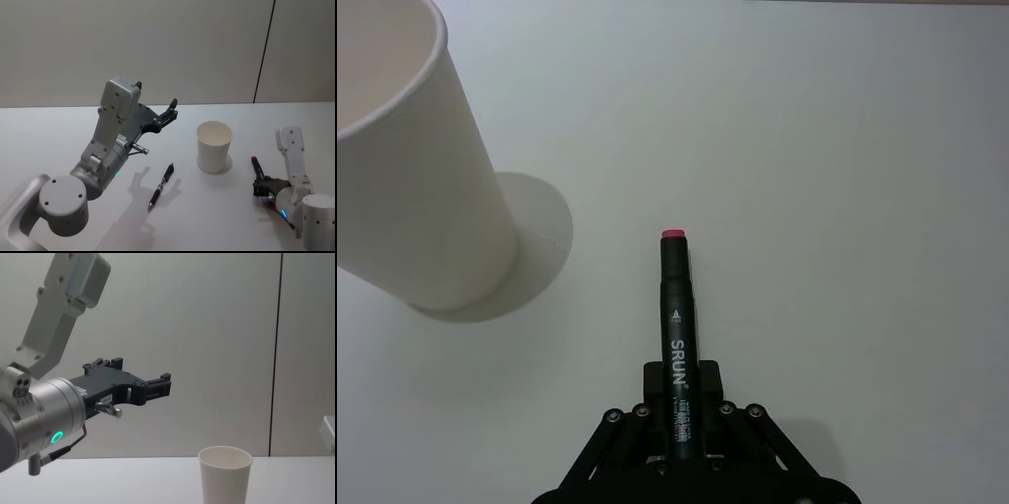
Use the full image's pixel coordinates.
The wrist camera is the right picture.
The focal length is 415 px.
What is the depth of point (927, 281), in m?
0.211
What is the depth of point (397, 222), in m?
0.136
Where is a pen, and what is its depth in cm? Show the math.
Pixel: (676, 304)
Endpoints: (661, 345), (696, 343)
Apparent span = √((696 - 661)² + (345 - 343)²) = 35 px
Real span ≈ 1.4 cm
Distance from the camera = focal length × real span / apparent span = 415 × 1.4 / 35 = 16.6 cm
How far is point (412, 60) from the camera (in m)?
0.153
